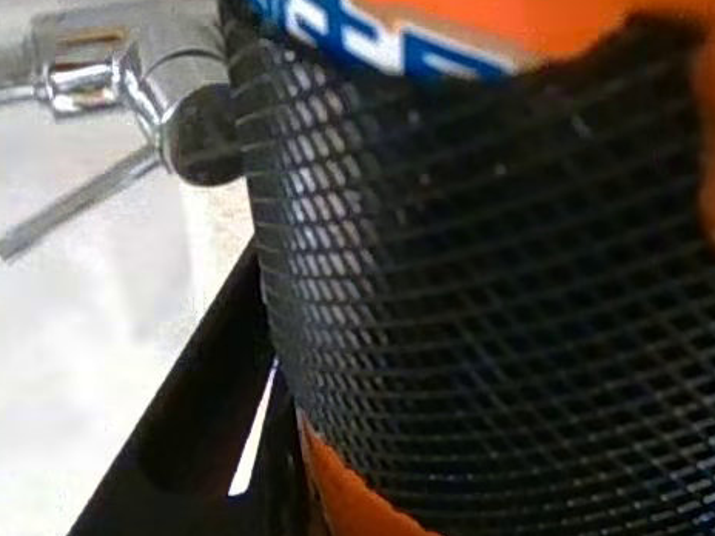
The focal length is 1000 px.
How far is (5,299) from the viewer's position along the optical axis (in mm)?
551

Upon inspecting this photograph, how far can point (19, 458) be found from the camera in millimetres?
616

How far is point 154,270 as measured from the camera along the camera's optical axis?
0.57m

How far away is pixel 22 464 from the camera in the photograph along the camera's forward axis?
62.0 cm

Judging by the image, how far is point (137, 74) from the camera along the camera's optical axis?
0.41 meters

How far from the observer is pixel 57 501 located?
64.4 centimetres

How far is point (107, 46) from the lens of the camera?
420 mm

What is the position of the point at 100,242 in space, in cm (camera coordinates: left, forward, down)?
(13.5, 55.1, -1.4)

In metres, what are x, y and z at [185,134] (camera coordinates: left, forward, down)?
(0.064, 0.389, -0.051)

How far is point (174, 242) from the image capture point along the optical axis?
56.9 centimetres

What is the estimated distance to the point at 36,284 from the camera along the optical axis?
55.2 centimetres
